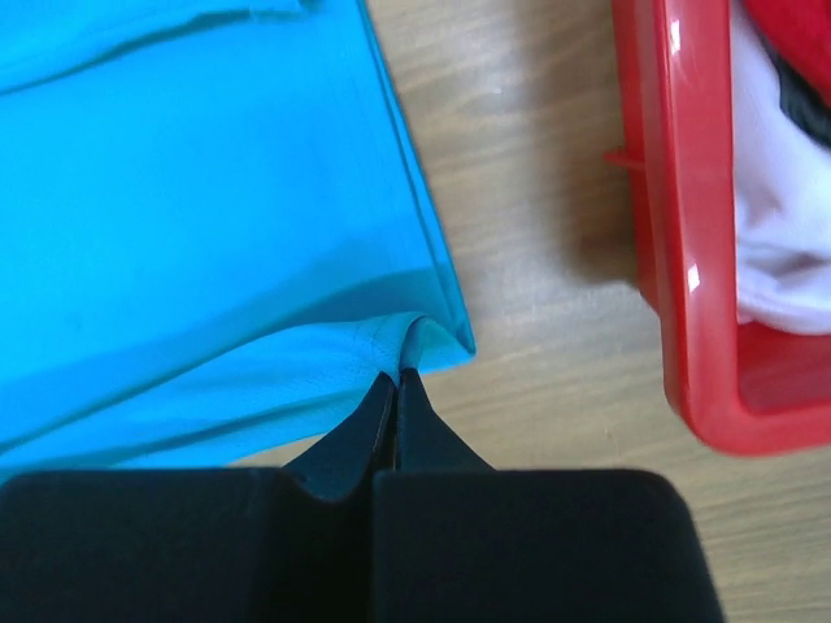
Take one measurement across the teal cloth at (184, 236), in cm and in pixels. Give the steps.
True size ~ 15.7 cm
Opposite edges: (126, 52), (252, 452)
Apparent size = sqrt((252 - 126)**2 + (452 - 52)**2) = 419 px
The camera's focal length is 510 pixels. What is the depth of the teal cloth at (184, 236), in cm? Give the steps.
Depth = focal length * true size / apparent size = 510 * 15.7 / 419 = 19.1 cm
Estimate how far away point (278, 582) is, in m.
0.038
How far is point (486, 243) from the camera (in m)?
0.192
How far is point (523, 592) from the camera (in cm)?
2.9
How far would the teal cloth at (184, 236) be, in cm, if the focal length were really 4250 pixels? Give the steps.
Depth = focal length * true size / apparent size = 4250 * 15.7 / 419 = 159.2 cm
